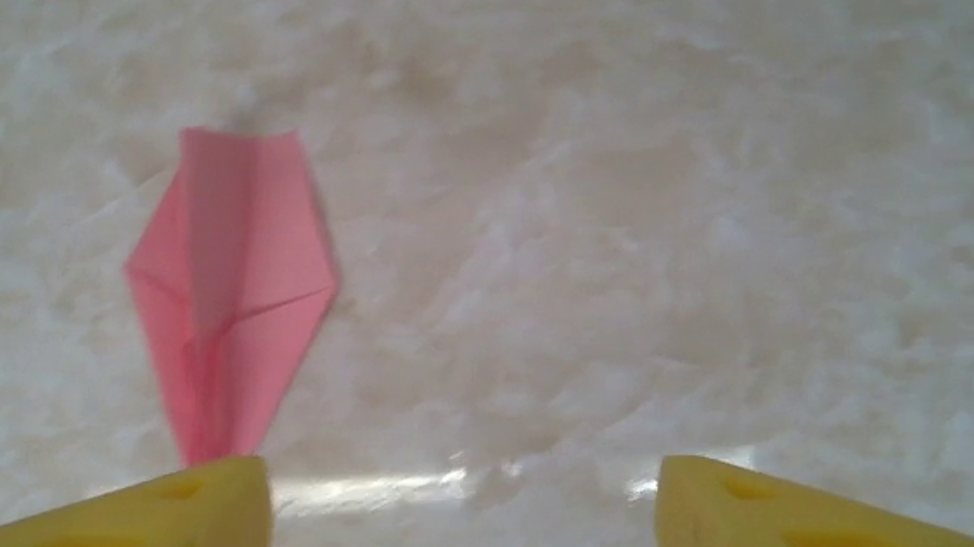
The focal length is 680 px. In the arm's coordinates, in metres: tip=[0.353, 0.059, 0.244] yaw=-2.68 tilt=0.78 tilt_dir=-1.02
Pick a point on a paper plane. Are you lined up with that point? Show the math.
Paper plane: pixel (236, 295)
Going straight down, the gripper lands at: (505, 468)
Error right in the image ≈ -0.135 m
Error up in the image ≈ 0.084 m
Image right, in the arm's axes = (cos(yaw), sin(yaw)) = (cos(-2.68), sin(-2.68)) = (-0.895, -0.445)
Image up, in the arm's axes = (-sin(yaw), cos(yaw)) = (0.445, -0.895)
Move = error right · image right + error up · image up = -0.135 · (-0.895, -0.445) + 0.084 · (0.445, -0.895) = (0.158, -0.015) m
New position = tip + move = (0.353, 0.059) + (0.158, -0.015) = (0.511, 0.044) m
Distance to move = √(0.158² + (-0.015)²) = 0.159 m
Lined up (within 0.02 m)? 0.159 ≥ 0.02, so no
